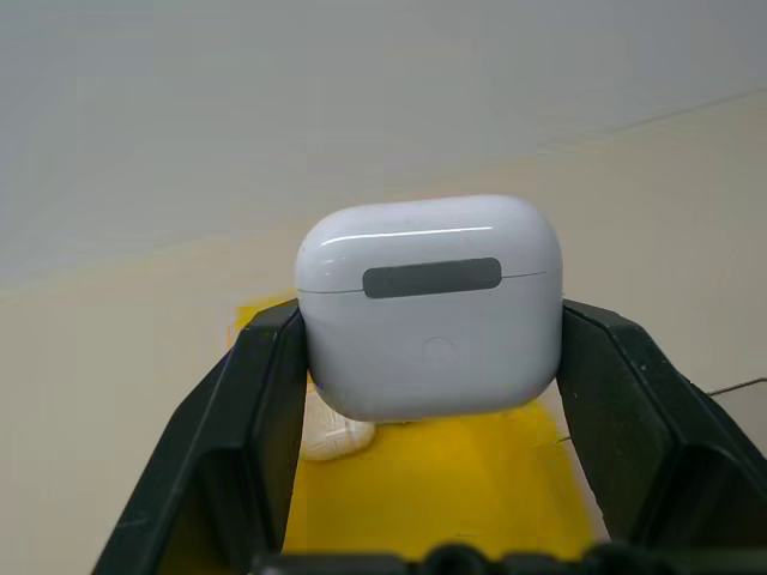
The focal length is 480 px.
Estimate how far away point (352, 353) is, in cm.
8.7
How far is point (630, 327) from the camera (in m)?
0.076
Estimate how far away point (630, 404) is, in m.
0.067
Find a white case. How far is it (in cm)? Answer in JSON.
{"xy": [429, 306], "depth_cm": 8.5}
